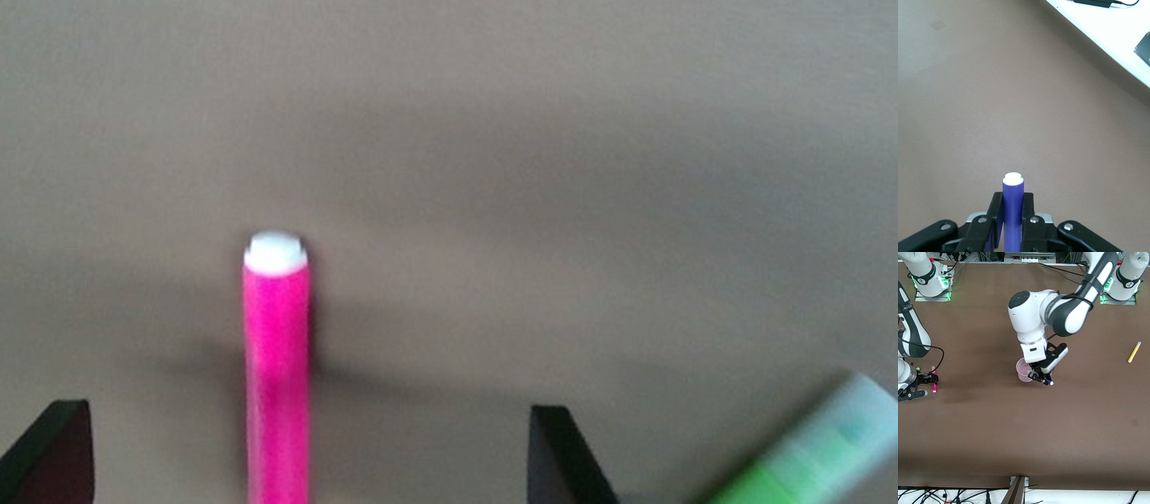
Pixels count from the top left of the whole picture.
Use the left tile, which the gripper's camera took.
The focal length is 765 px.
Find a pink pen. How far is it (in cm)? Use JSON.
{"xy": [276, 432], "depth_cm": 19.2}
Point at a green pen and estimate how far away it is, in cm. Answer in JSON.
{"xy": [808, 469], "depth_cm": 18.9}
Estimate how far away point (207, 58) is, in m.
0.182
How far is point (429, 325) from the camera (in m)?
0.194
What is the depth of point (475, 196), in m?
0.186
